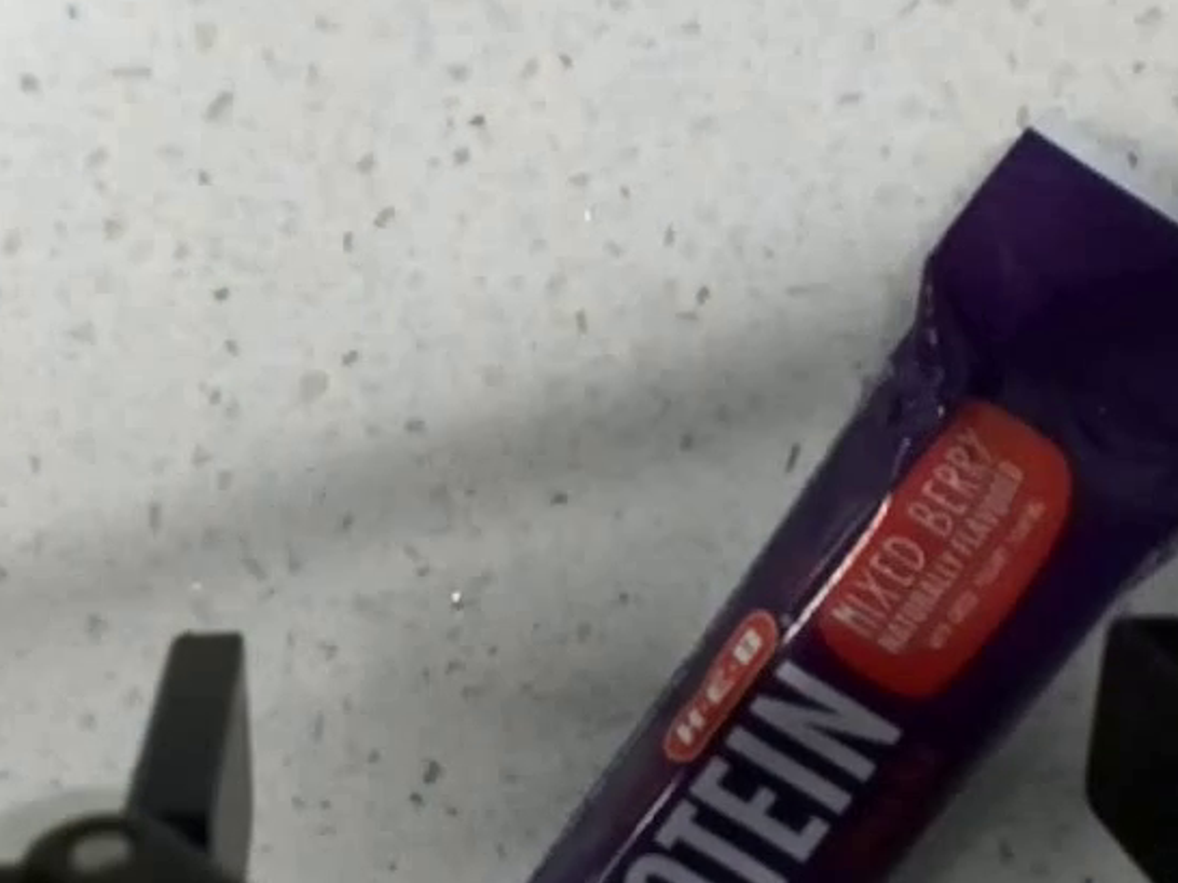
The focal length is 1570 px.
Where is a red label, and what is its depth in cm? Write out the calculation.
Location: (930, 581)
Edges: (865, 677), (1036, 430)
Apparent span = √((1036 - 865)² + (677 - 430)²) = 300 px
Physical span ≈ 3.5 cm
Distance = focal length · physical span / apparent span = 1570 · 3.5 / 300 = 18.3 cm
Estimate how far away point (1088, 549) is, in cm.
18.5
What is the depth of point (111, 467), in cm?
21.1
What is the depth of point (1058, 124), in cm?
19.0
